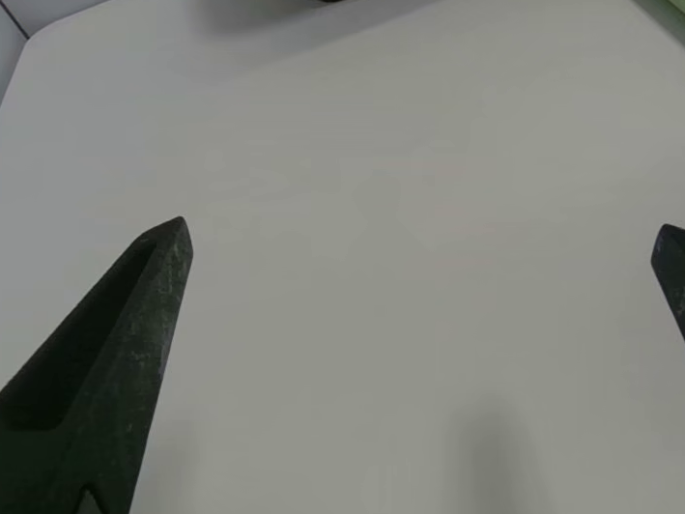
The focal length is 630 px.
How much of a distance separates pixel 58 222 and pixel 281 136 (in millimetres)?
136

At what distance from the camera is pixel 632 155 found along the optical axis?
0.256 meters

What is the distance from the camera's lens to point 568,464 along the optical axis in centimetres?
18.5

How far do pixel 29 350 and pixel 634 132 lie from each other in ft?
0.954

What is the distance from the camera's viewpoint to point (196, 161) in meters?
0.354

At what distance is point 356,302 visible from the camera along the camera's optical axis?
9.92 inches

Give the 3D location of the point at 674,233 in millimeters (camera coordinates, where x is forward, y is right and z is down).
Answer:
(113, 62, -4)

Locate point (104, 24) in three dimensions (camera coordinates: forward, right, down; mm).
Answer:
(527, -197, -193)

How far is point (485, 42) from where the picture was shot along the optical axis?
343mm

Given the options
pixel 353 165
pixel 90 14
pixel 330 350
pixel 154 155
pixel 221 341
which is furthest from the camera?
pixel 90 14

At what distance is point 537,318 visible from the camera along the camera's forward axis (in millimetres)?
221

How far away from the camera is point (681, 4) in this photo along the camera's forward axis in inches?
11.76

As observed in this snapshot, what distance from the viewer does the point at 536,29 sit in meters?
0.336

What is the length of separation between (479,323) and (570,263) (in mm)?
42

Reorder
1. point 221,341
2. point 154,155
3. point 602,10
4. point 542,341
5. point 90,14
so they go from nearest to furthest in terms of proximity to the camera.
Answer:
point 542,341
point 221,341
point 602,10
point 154,155
point 90,14

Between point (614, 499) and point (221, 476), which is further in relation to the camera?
point (221, 476)

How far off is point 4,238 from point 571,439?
1.065 feet

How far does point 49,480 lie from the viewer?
0.227 feet

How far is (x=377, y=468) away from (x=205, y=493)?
0.062 metres

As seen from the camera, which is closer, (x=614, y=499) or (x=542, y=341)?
(x=614, y=499)

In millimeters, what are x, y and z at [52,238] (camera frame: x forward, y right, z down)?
(350, -159, -10)

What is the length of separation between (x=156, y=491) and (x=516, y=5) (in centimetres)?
31.4

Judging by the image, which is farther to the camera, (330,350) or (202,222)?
(202,222)
